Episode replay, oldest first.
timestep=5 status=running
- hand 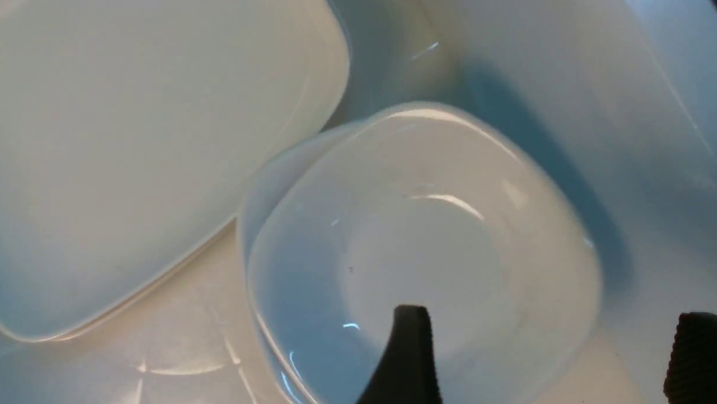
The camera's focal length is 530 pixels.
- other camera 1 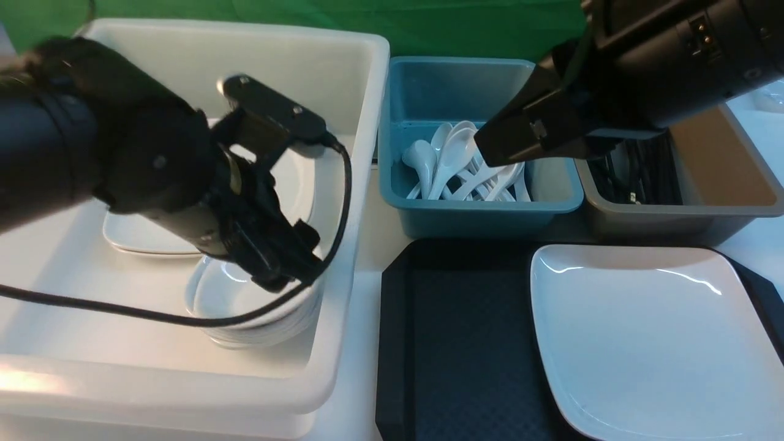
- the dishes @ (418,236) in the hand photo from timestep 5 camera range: 230 mm
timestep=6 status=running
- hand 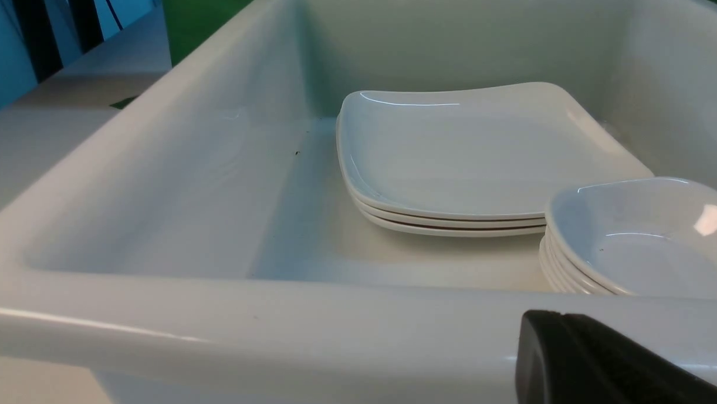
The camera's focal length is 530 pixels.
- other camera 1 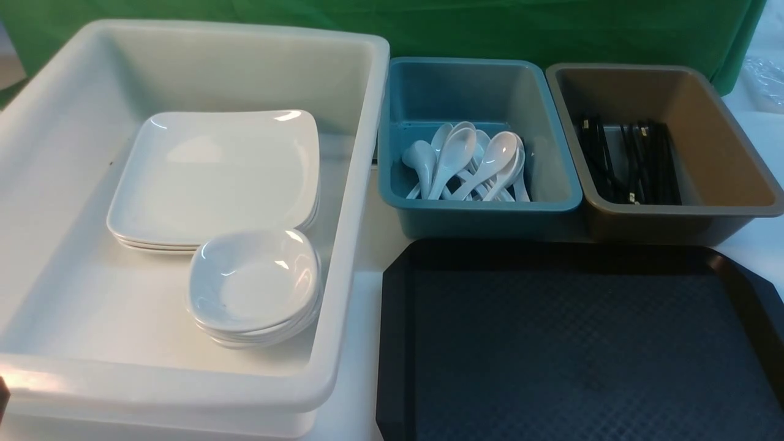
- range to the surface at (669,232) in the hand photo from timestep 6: 330 mm
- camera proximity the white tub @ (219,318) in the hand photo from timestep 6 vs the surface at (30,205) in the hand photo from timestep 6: the white tub @ (219,318) in the hand photo from timestep 6
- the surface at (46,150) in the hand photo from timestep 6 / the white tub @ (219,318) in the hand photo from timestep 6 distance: 522 mm
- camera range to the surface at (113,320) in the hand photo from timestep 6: 139 mm
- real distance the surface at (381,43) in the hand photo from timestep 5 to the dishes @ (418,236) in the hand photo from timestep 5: 103 mm
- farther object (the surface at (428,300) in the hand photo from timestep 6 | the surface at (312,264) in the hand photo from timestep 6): the surface at (312,264) in the hand photo from timestep 6
